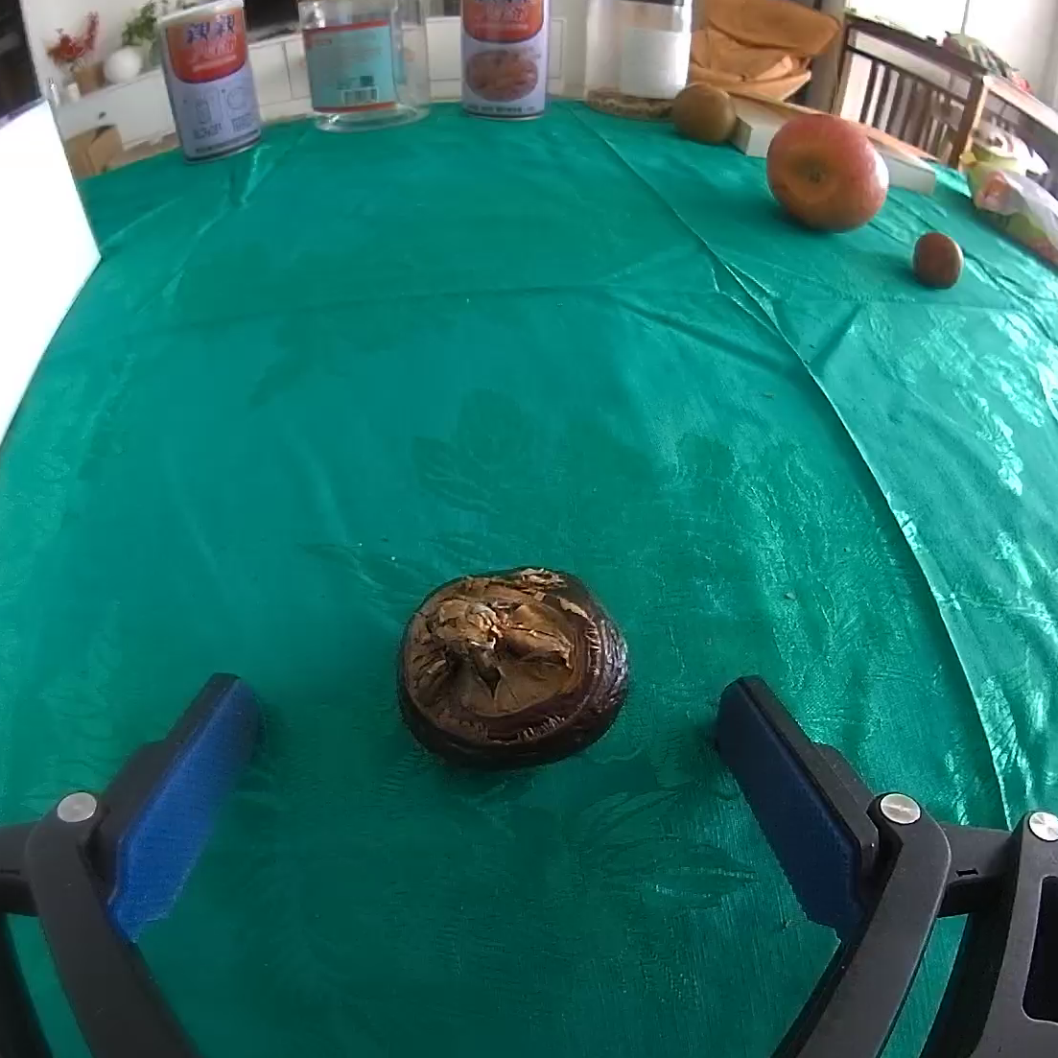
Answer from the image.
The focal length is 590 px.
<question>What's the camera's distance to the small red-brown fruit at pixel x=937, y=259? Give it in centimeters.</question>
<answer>21.7</answer>
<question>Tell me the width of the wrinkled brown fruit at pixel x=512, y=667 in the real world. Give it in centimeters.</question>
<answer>4.0</answer>
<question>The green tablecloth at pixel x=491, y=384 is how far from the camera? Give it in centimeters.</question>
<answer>17.2</answer>
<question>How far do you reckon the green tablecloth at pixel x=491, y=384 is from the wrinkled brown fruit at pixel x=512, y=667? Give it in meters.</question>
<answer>0.101</answer>
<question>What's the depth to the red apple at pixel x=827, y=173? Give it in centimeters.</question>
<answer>22.0</answer>
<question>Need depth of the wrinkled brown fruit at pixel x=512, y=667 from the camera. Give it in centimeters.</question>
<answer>9.3</answer>
